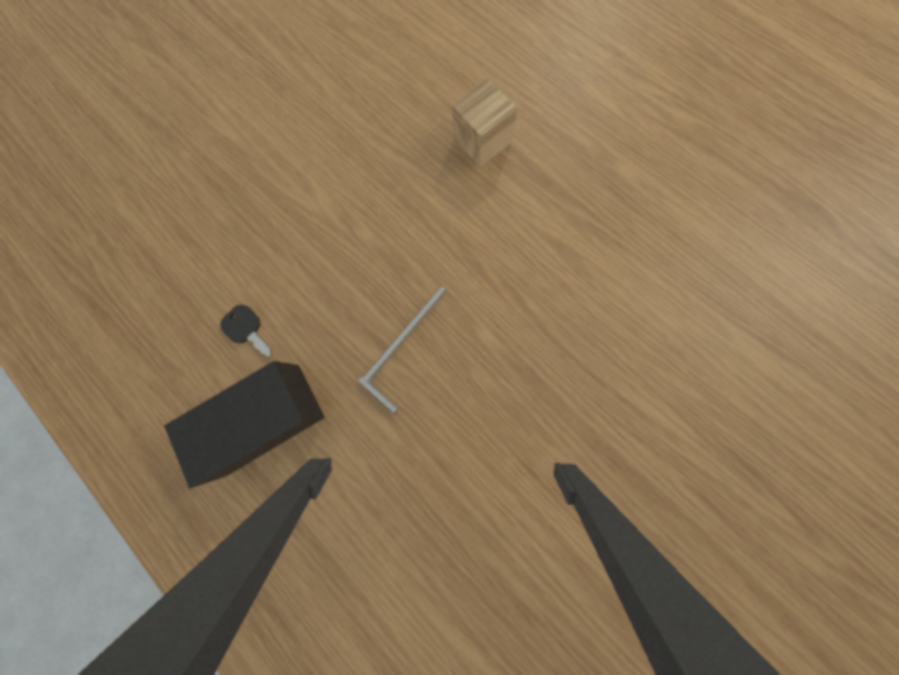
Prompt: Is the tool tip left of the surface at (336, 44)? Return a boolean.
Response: False

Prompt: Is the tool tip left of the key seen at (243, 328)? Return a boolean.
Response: False

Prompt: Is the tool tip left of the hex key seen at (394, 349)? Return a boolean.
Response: False

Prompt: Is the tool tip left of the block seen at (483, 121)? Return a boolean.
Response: True

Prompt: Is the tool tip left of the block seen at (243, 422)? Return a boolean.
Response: False

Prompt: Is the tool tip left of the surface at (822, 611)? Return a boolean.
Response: True

